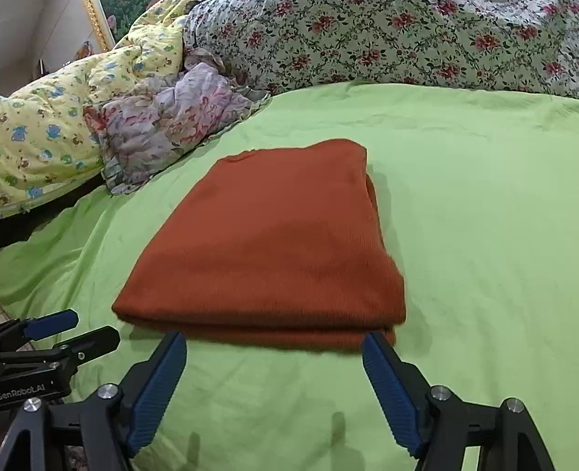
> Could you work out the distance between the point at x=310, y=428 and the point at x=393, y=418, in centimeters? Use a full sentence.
The estimated distance from the point at x=393, y=418 to the point at x=310, y=428 is 8.2 cm.
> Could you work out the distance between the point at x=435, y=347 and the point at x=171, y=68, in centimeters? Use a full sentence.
The estimated distance from the point at x=171, y=68 to the point at x=435, y=347 is 78.2 cm.
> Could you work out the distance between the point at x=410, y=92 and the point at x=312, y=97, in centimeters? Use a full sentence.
The estimated distance from the point at x=312, y=97 to the point at x=410, y=92 is 21.1 cm.
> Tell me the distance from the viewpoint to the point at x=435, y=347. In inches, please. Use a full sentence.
From where the picture was taken, the point at x=435, y=347 is about 6.1 in away.
